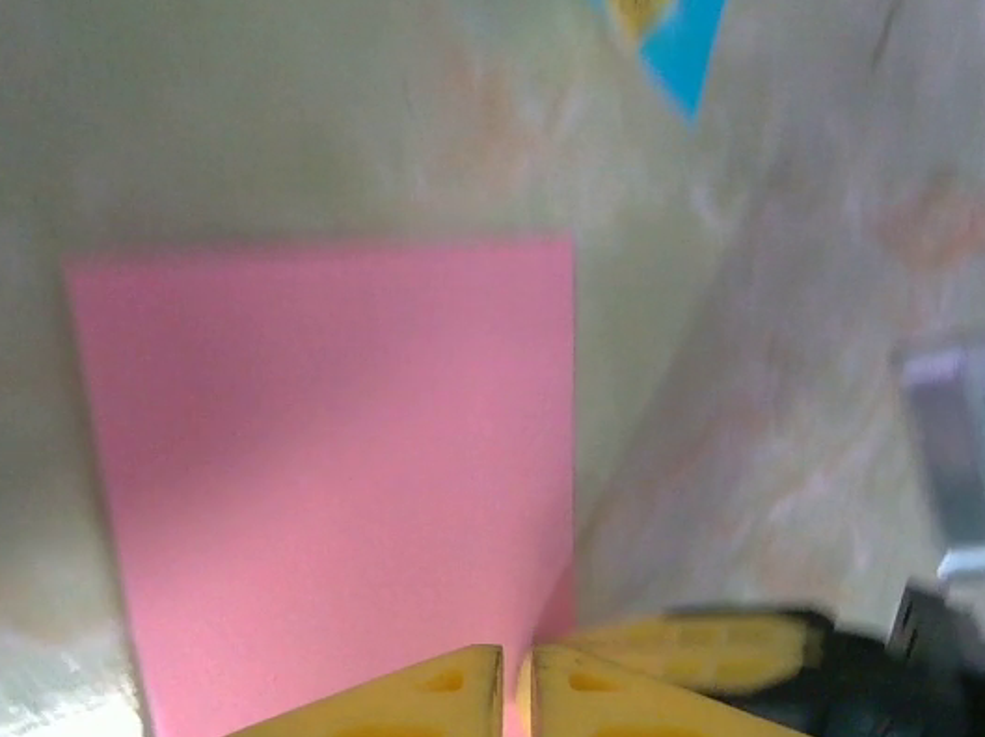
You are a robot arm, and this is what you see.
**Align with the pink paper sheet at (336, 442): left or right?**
It's left for the pink paper sheet at (336, 442).

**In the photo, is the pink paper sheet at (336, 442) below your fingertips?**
No.

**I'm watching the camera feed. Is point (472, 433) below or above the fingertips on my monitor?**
In the picture, point (472, 433) is above the fingertips.

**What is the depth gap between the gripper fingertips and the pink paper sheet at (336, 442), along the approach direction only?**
4.3 cm from the fingertips.

